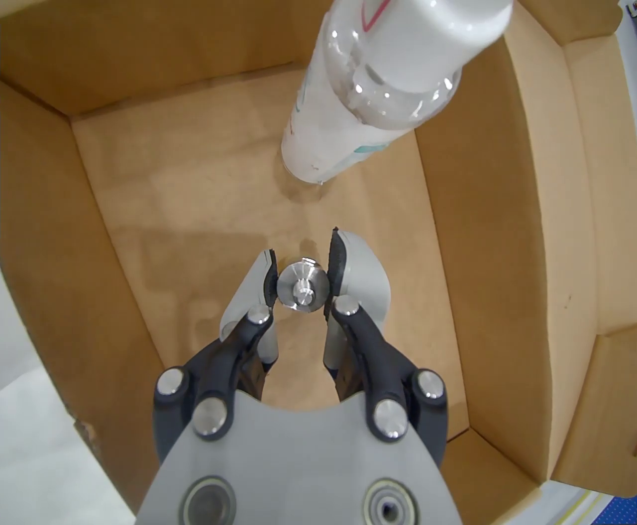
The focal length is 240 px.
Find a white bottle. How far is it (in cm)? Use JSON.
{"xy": [368, 78], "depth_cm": 5.5}
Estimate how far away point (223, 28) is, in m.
0.10
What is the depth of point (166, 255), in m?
0.14
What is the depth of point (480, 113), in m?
0.12
